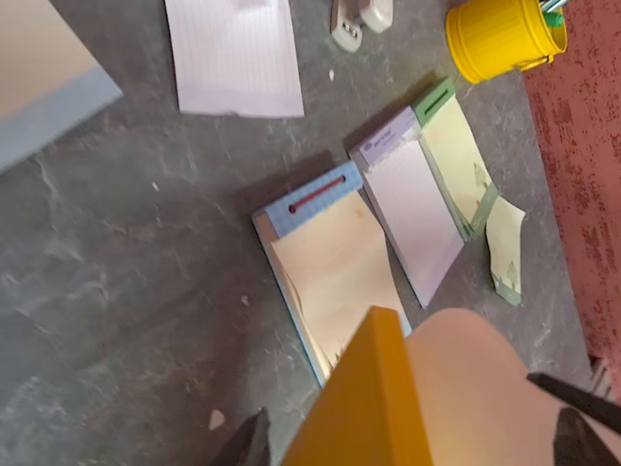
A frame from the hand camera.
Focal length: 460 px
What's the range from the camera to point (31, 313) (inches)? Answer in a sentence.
Looking through the camera, point (31, 313) is about 9.2 inches away.
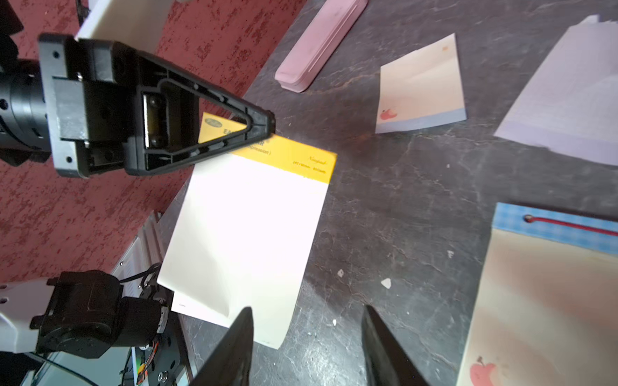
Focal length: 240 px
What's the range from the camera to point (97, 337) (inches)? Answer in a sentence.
Looking through the camera, point (97, 337) is about 11.4 inches away.
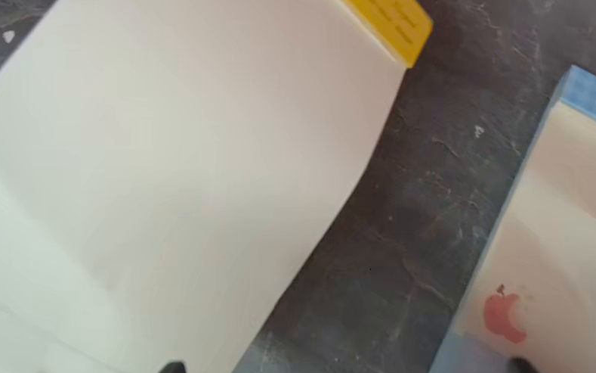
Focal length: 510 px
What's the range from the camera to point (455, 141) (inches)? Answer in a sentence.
Looking through the camera, point (455, 141) is about 9.4 inches away.
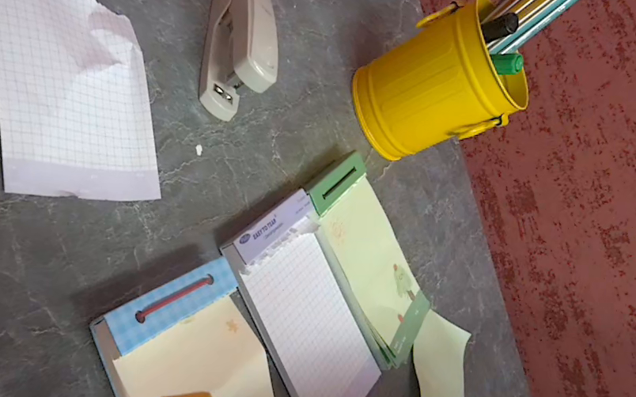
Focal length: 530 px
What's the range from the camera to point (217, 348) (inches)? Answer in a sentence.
Looking through the camera, point (217, 348) is about 11.1 inches away.
